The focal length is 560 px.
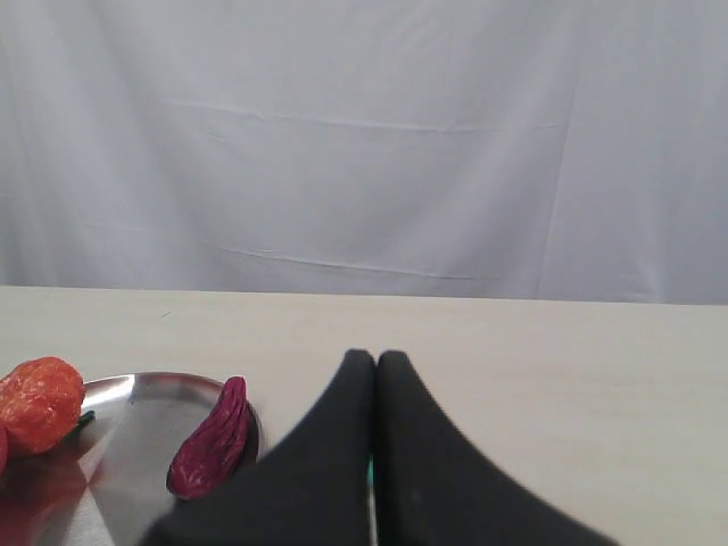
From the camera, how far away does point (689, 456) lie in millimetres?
424

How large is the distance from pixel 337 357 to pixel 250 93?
0.502 metres

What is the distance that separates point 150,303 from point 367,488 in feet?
2.402

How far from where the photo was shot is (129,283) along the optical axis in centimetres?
101.9

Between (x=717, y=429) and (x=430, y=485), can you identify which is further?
(x=717, y=429)

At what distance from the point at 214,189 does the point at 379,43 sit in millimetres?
362

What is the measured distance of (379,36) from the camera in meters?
0.852

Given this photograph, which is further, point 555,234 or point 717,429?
point 555,234

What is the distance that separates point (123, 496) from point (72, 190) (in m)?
0.686

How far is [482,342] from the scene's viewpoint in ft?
1.962

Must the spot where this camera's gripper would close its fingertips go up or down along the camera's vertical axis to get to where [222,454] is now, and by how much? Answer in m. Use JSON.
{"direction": "down", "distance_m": 0.120}

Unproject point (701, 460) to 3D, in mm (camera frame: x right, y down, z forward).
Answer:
(250, 155, 419)

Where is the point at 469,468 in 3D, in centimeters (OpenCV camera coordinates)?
(1.4, 2.8, 7.4)

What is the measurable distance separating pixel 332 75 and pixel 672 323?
0.585 m

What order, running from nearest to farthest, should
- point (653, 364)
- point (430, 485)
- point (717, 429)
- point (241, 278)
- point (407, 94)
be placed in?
point (430, 485), point (717, 429), point (653, 364), point (407, 94), point (241, 278)

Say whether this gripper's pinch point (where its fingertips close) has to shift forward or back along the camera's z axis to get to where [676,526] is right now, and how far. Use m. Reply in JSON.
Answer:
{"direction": "forward", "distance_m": 0.244}

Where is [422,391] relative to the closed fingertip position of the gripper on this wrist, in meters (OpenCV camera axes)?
(0.009, -0.009, -0.022)

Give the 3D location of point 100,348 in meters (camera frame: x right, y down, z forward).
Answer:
(-0.294, 0.110, 0.634)

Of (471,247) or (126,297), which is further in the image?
(471,247)

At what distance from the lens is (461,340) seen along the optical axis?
1.987ft

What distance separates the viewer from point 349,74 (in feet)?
2.876

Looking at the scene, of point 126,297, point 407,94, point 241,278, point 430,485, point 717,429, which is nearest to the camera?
point 430,485

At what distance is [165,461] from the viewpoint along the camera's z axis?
447mm

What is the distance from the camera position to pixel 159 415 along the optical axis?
0.502 meters

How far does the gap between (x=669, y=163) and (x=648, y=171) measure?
1.14 inches

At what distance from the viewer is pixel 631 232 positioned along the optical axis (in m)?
0.902

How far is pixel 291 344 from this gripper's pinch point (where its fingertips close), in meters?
0.510
